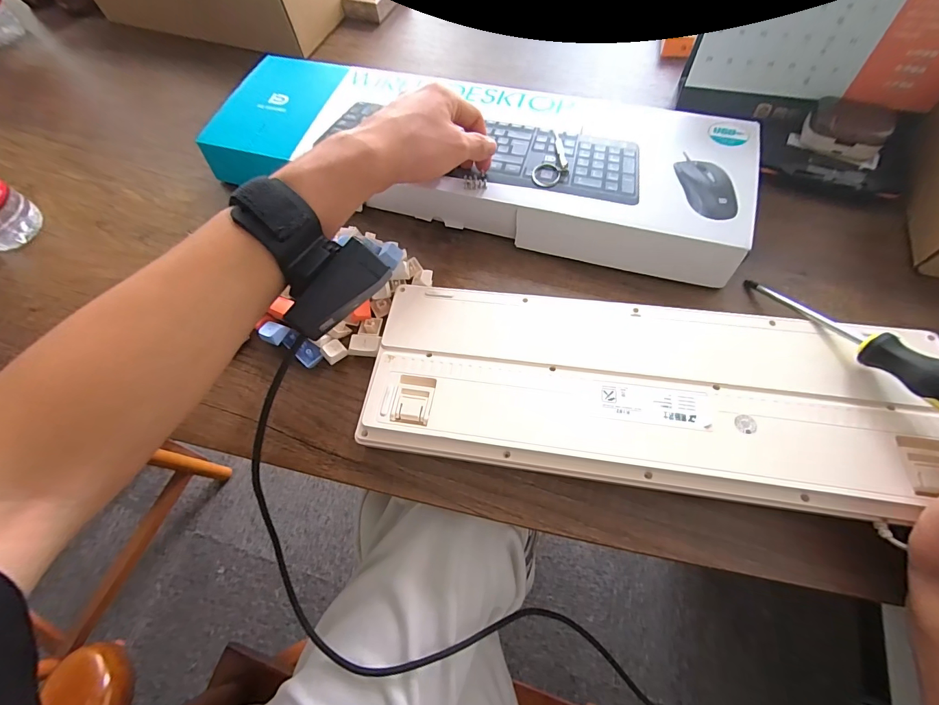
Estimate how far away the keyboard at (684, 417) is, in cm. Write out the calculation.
Edges: (377, 355), (938, 435)
True span parallel to the image plane ≈ 42.3 cm
Apparent span = √((938 − 377)² + (435 − 355)²) = 567 px
Focal length ≈ 400 px
Depth = focal length × true span / apparent span = 400 × 42.3 / 567 = 29.8 cm
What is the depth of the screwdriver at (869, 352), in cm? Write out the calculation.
Edges: (744, 281), (938, 396)
True span parallel to the image plane ≈ 15.0 cm
Apparent span = √((938 − 744)² + (396 − 281)²) = 226 px
Depth = focal length × true span / apparent span = 400 × 15.0 / 226 = 26.5 cm
